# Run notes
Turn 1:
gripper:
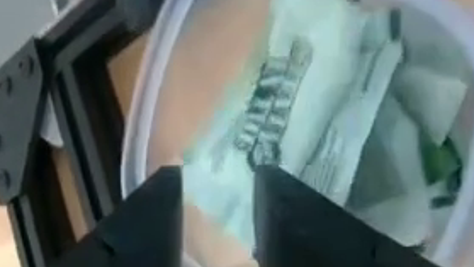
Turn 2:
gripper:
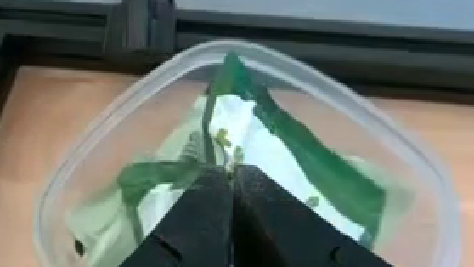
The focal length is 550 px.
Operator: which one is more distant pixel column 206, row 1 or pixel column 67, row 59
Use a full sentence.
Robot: Given pixel column 206, row 1 and pixel column 67, row 59, the farther one from the lens is pixel column 206, row 1.
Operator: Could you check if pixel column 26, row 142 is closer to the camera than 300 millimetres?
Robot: yes
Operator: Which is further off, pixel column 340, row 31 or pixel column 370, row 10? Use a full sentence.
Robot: Of pixel column 340, row 31 and pixel column 370, row 10, the one farther from the camera is pixel column 370, row 10.
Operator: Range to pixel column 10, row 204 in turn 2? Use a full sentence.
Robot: The estimated depth of pixel column 10, row 204 in turn 2 from the camera is 185 millimetres.
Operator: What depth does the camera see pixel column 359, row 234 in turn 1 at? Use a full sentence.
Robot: Along the camera's viewing axis, pixel column 359, row 234 in turn 1 is 78 millimetres out.
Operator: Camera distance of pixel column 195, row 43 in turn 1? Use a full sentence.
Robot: The camera is separated from pixel column 195, row 43 in turn 1 by 209 millimetres.
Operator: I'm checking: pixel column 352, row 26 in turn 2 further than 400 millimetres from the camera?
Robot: no
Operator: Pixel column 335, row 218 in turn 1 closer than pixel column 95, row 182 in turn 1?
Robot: yes
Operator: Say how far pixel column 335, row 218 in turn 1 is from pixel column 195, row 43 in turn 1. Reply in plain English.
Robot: Straight-line distance, pixel column 335, row 218 in turn 1 to pixel column 195, row 43 in turn 1: 137 millimetres.
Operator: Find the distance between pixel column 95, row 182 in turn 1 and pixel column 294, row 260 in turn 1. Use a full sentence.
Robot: The real-world distance between pixel column 95, row 182 in turn 1 and pixel column 294, row 260 in turn 1 is approximately 151 millimetres.
